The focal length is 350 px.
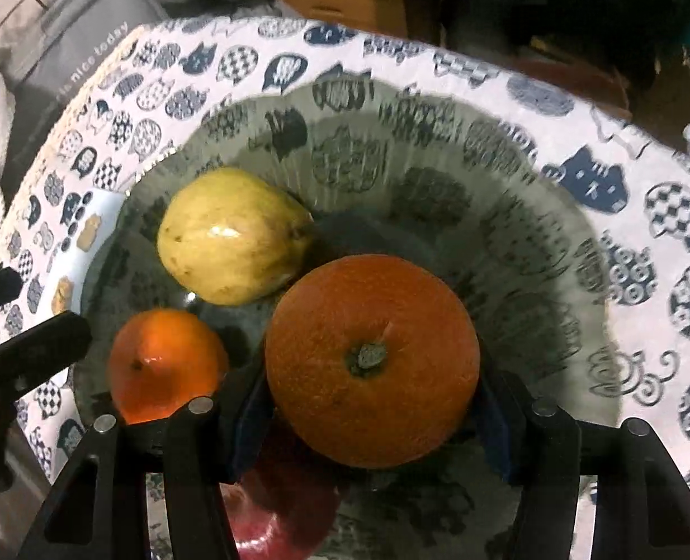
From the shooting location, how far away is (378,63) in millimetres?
178

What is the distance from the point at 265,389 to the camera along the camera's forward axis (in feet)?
0.295

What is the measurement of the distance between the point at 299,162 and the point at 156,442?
0.540ft

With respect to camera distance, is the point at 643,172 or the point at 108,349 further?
the point at 108,349

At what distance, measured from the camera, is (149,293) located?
186 millimetres

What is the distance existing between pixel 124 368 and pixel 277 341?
3.67 inches

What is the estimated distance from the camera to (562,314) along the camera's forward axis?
0.428 ft

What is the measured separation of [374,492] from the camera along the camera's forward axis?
0.139 meters

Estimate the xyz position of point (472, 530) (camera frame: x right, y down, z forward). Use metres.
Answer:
(0.052, 0.111, 0.114)

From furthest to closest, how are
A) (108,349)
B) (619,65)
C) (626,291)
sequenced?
(619,65), (108,349), (626,291)

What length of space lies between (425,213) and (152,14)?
0.452 meters

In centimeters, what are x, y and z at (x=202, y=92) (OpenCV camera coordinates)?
(-11.6, -14.4, 22.6)

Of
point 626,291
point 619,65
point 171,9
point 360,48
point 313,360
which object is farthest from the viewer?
point 171,9

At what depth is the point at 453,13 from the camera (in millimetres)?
461

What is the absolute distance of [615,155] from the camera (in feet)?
0.431

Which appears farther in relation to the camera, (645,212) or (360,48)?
(360,48)

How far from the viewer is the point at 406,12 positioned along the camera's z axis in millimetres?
472

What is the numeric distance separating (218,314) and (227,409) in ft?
0.381

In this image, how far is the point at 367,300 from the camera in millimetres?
86

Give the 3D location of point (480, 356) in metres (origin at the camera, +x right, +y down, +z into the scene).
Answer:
(0.038, 0.023, 0.092)

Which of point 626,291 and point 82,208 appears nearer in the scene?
point 626,291

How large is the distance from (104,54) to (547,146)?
484 millimetres

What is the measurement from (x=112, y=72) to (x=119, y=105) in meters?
0.079
